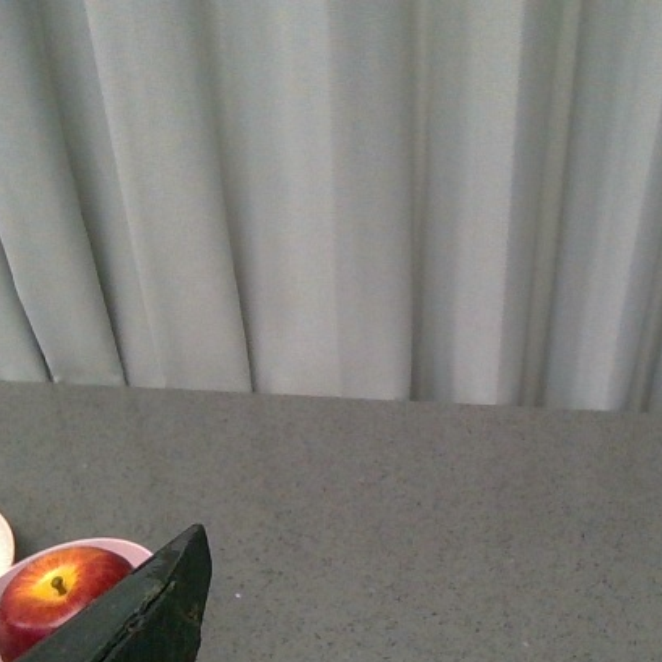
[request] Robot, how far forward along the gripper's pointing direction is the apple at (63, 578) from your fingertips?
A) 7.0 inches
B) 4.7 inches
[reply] A
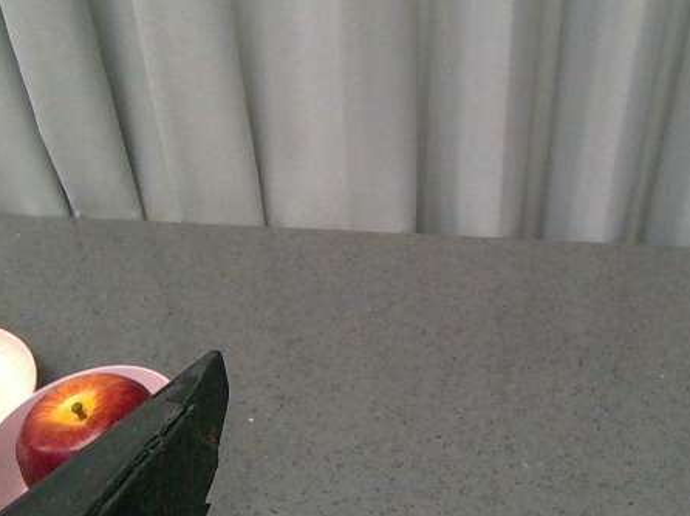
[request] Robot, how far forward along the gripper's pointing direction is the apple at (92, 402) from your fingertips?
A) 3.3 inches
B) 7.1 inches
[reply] B
